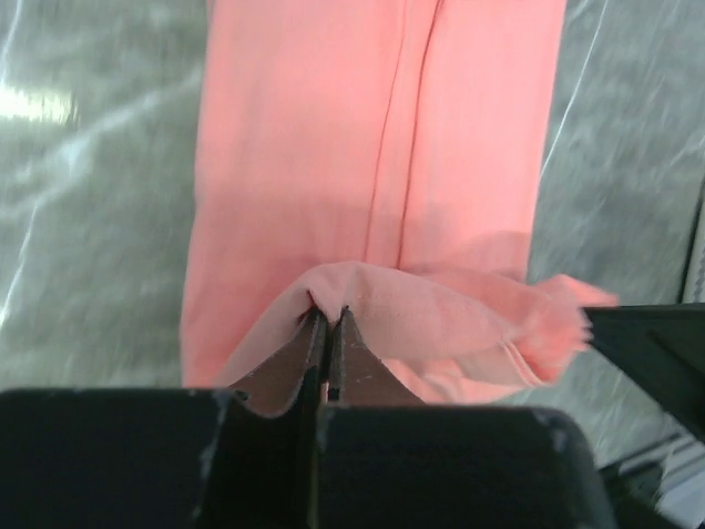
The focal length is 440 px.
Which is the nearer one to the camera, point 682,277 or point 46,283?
point 46,283

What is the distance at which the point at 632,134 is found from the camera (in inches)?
14.05

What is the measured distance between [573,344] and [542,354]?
1.9 cm

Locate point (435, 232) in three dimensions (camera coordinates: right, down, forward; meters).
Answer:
(0.048, -0.019, 0.254)

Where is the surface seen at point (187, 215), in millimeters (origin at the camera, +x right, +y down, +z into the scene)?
(-74, -22, 195)

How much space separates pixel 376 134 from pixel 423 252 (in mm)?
71

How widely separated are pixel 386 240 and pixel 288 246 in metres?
0.056

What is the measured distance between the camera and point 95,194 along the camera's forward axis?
0.576 feet

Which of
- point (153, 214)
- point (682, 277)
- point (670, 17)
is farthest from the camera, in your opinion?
point (682, 277)

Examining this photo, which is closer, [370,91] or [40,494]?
[40,494]

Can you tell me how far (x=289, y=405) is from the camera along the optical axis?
6.9 cm

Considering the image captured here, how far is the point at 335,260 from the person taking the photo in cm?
22.3

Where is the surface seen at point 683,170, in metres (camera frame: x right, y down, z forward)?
(0.315, -0.090, 0.409)

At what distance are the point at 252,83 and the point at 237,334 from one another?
4.49 inches

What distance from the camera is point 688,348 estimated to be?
0.200 metres

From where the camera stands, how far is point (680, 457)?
529mm

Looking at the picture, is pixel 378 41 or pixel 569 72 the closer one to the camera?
pixel 378 41

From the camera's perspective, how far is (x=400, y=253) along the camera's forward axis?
0.796 ft

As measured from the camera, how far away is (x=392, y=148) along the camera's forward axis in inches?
9.16

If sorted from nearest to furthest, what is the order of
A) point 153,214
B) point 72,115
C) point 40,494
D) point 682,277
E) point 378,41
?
point 40,494
point 72,115
point 153,214
point 378,41
point 682,277

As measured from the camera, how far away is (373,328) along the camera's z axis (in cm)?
17.1

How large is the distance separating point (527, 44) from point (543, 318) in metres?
0.172
